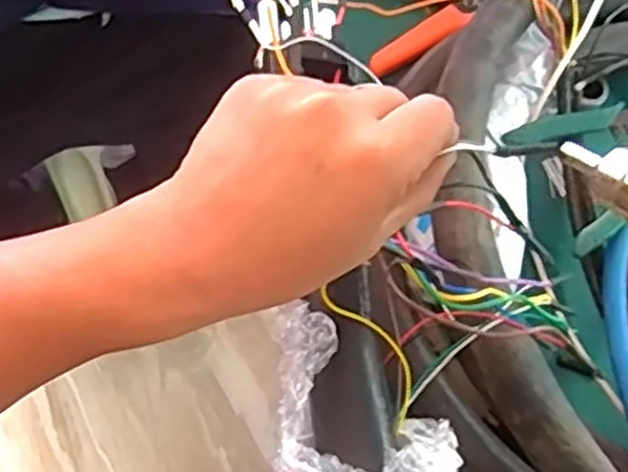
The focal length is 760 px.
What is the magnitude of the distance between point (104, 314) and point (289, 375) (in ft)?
0.42

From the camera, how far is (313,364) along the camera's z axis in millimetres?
361

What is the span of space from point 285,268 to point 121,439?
1.20 m

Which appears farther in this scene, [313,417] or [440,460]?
[313,417]

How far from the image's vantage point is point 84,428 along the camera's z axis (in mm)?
1362

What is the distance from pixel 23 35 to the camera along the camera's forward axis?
2.955 feet

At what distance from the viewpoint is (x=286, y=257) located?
265mm

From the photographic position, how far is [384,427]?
1.166 feet

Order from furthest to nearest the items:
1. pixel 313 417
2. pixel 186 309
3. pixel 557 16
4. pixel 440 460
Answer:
pixel 557 16 → pixel 313 417 → pixel 440 460 → pixel 186 309

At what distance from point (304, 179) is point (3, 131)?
2.661 feet

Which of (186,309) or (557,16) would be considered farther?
(557,16)

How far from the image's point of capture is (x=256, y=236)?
0.26m

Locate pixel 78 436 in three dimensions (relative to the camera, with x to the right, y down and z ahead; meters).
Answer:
(-0.437, 0.371, 1.352)

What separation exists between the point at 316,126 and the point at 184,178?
5.9cm

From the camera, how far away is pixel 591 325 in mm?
622

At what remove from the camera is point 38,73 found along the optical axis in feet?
3.08

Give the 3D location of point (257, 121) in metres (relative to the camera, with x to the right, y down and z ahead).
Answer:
(-0.020, -0.039, 0.266)

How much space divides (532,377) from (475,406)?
0.09 m

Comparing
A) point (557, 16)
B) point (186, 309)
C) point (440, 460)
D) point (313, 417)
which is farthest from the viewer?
point (557, 16)

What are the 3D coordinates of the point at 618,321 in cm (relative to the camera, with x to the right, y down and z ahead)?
(21.4, 6.2, 55.6)

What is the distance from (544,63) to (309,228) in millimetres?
425

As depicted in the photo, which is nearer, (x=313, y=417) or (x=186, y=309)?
(x=186, y=309)

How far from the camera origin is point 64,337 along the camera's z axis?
27.3 centimetres
